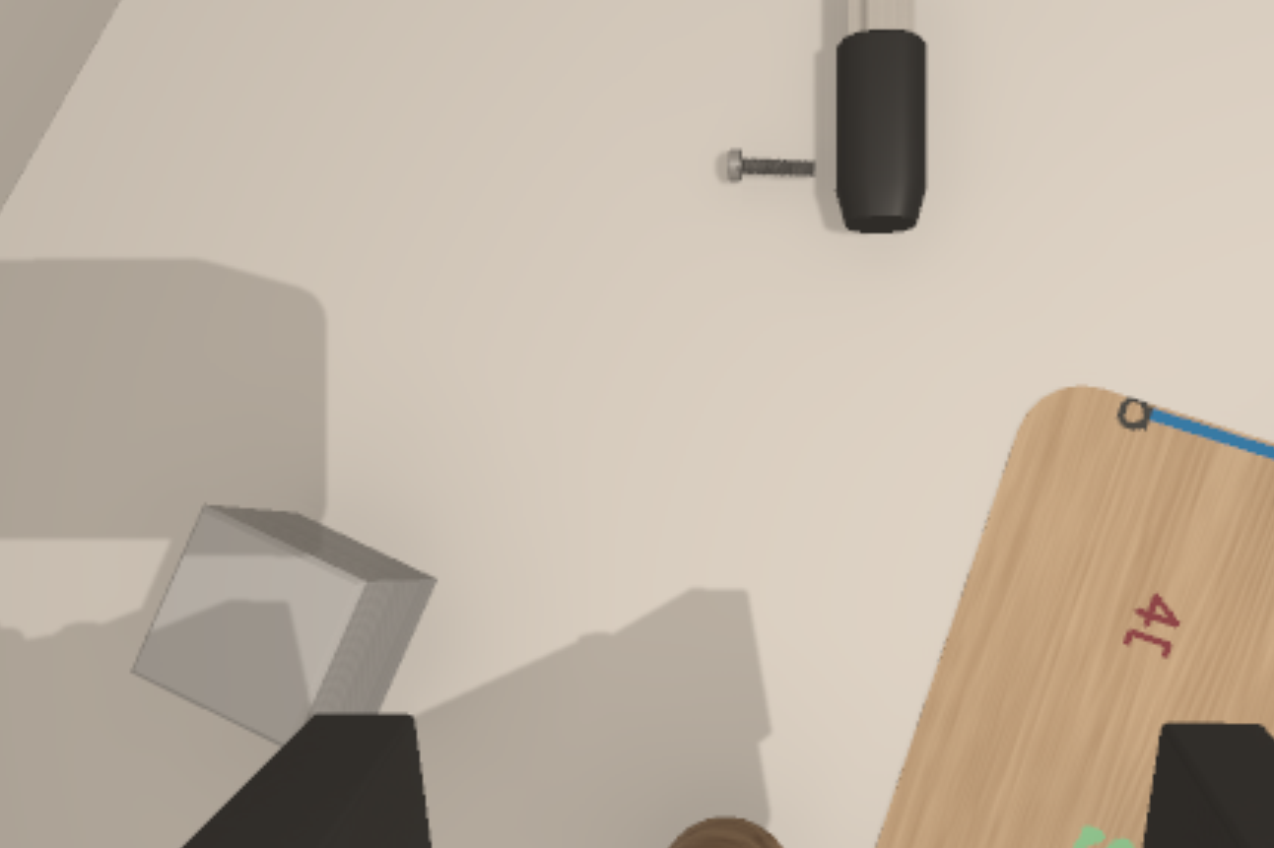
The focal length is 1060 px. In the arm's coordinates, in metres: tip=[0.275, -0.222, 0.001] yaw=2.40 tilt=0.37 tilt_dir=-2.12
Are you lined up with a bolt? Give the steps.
Bolt: at (767, 166)
Going straight down, the gripper lands at: (828, 697)
Offset right in the image ≈ -0.012 m
Offset up in the image ≈ 0.097 m
Image right, in the arm's axes = (cos(yaw), sin(yaw)) = (cos(2.40), sin(2.40)) = (-0.737, 0.675)
Image up, in the arm's axes = (-sin(yaw), cos(yaw)) = (-0.675, -0.737)
Move = offset right · image right + offset up · image up = -0.012 · (-0.737, 0.675) + 0.097 · (-0.675, -0.737) = (-0.057, -0.080) m
New position = tip + move = (0.275, -0.222) + (-0.057, -0.080) = (0.218, -0.302) m
Length of the move = √((-0.057)² + (-0.080)²) = 0.098 m
Lined up (within 0.02 m)? 0.098 ≥ 0.02, so no
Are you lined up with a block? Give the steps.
Block: at (282, 621)
Going straight down, the gripper lands at: (828, 697)
Offset right in the image ≈ -0.088 m
Offset up in the image ≈ 0.014 m
Image right, in the arm's axes = (cos(yaw), sin(yaw)) = (cos(2.40), sin(2.40)) = (-0.737, 0.675)
Image up, in the arm's axes = (-sin(yaw), cos(yaw)) = (-0.675, -0.737)
Move = offset right · image right + offset up · image up = -0.088 · (-0.737, 0.675) + 0.014 · (-0.675, -0.737) = (0.055, -0.070) m
New position = tip + move = (0.275, -0.222) + (0.055, -0.070) = (0.330, -0.292) m
Length of the move = √(0.055² + (-0.070)²) = 0.089 m
Lined up (within 0.02 m)? 0.089 ≥ 0.02, so no
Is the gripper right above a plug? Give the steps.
Plug: at (882, 96)
Going straight down, the gripper lands at: (828, 697)
Offset right in the image ≈ 0.009 m
Offset up in the image ≈ 0.106 m
Image right, in the arm's axes = (cos(yaw), sin(yaw)) = (cos(2.40), sin(2.40)) = (-0.737, 0.675)
Image up, in the arm's axes = (-sin(yaw), cos(yaw)) = (-0.675, -0.737)
Move = offset right · image right + offset up · image up = 0.009 · (-0.737, 0.675) + 0.106 · (-0.675, -0.737) = (-0.078, -0.072) m
New position = tip + move = (0.275, -0.222) + (-0.078, -0.072) = (0.197, -0.294) m
Length of the move = √((-0.078)² + (-0.072)²) = 0.106 m
Lined up (within 0.02 m)? 0.106 ≥ 0.02, so no
